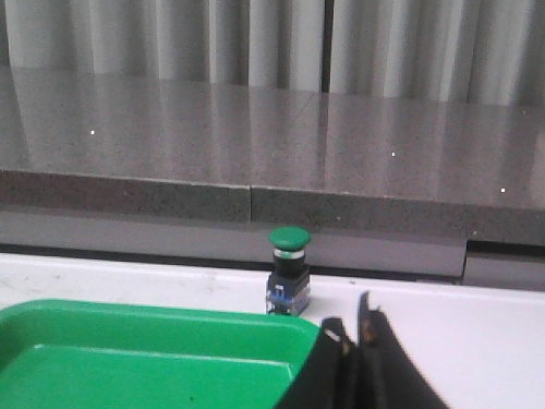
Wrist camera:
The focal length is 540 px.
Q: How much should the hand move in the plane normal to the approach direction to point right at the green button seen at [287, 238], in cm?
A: Left 5.7 centimetres, down 11.8 centimetres.
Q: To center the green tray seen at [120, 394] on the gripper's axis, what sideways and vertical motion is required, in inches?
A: Left 6.4 inches, down 7.3 inches.
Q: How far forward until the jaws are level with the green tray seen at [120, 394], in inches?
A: About 8.4 inches.
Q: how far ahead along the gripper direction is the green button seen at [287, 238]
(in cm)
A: About 33.4 centimetres.
